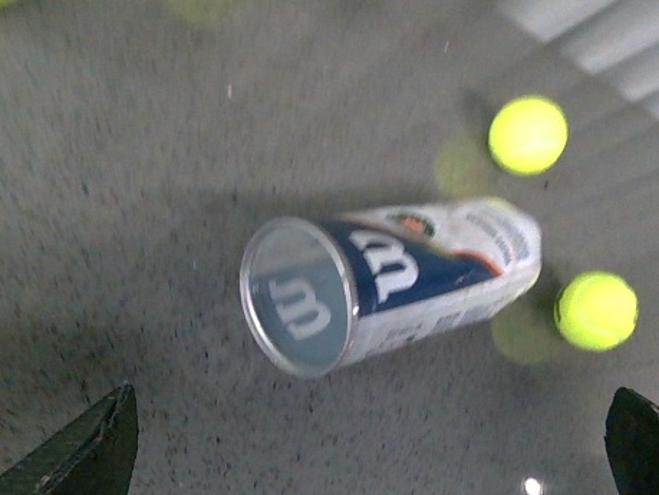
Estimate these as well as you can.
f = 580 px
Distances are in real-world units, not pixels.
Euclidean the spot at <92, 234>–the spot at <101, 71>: 9.3 centimeters
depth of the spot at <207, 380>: 26.6 centimeters
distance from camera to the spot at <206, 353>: 27.2 centimeters
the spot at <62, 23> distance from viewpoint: 29.0 centimeters
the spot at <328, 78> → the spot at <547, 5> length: 41.7 centimeters
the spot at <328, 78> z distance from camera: 42.7 centimeters
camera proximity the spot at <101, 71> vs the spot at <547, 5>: the spot at <101, 71>
